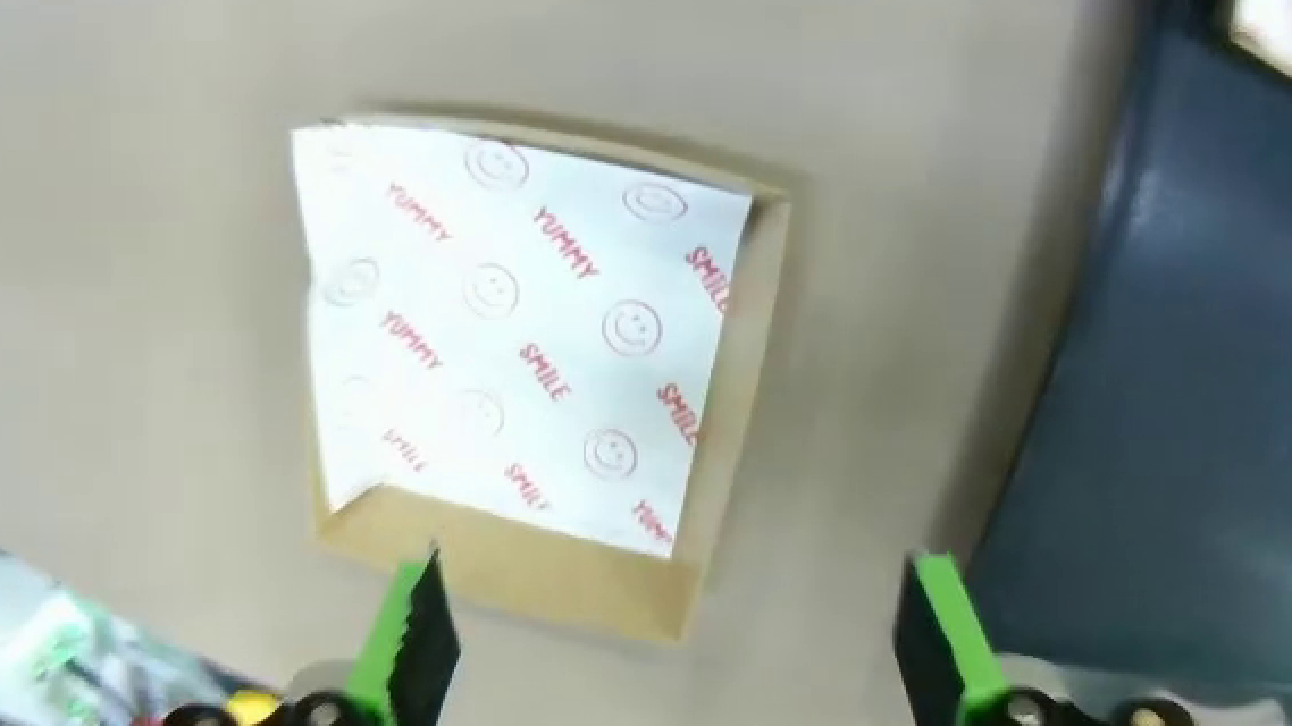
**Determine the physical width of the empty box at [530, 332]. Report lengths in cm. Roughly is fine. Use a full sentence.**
The empty box at [530, 332] is roughly 14cm across.

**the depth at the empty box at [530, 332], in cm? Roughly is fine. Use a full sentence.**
The estimated depth of the empty box at [530, 332] from the camera is 25cm.

